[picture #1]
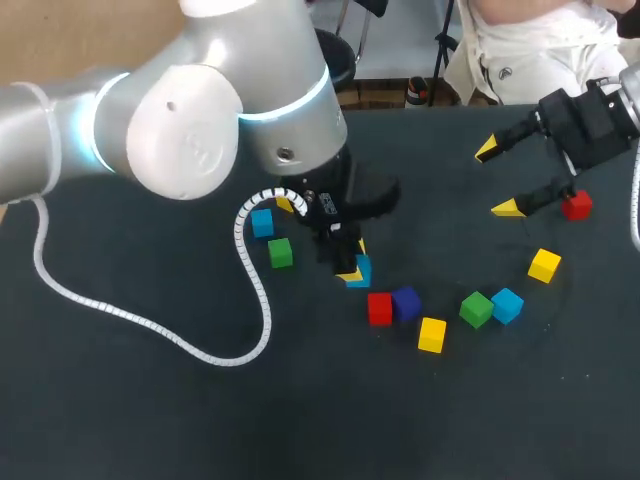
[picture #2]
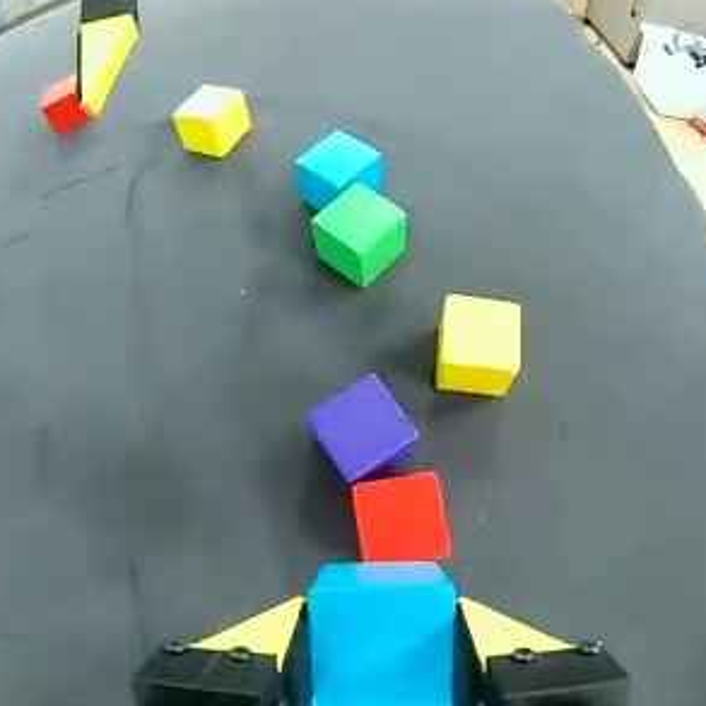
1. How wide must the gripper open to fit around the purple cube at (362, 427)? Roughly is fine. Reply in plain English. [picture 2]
3 cm or so.
